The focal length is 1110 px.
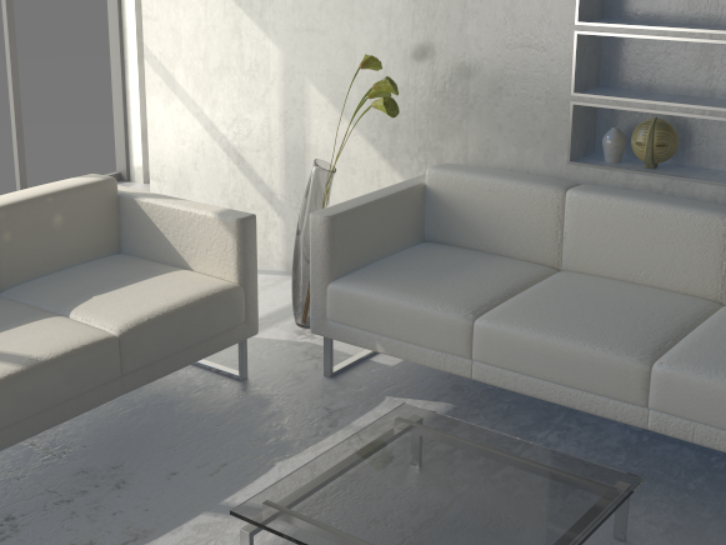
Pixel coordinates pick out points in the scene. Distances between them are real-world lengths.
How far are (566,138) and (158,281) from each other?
1559mm

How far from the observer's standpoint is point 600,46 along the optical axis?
13.5ft

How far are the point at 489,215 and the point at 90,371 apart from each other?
1.57 metres

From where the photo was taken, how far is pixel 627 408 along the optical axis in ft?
10.7

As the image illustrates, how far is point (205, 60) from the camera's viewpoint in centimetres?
499

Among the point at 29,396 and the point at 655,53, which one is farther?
the point at 655,53

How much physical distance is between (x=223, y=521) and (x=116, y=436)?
0.62 m

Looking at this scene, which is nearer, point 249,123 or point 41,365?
point 41,365

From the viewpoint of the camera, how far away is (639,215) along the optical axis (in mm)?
3714

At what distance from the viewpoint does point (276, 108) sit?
15.8 feet

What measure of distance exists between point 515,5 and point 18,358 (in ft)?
7.10

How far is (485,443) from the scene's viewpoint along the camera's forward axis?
3.07 m

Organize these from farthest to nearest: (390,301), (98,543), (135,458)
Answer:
(390,301), (135,458), (98,543)

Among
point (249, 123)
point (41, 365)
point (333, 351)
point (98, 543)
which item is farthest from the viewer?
point (249, 123)

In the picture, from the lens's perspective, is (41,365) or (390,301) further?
(390,301)

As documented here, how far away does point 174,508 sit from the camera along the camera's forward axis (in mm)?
3084

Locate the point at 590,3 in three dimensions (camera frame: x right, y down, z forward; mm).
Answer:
(810, -962, 3965)

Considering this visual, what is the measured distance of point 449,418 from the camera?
10.5 ft

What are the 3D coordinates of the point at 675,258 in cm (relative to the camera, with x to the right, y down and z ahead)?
(101, -5, 368)

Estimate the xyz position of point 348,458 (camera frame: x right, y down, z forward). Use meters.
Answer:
(-0.04, 0.49, 2.98)

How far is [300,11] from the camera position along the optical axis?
4606 mm

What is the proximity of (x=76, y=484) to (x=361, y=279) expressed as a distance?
1170 millimetres

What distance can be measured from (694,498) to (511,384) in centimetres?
61
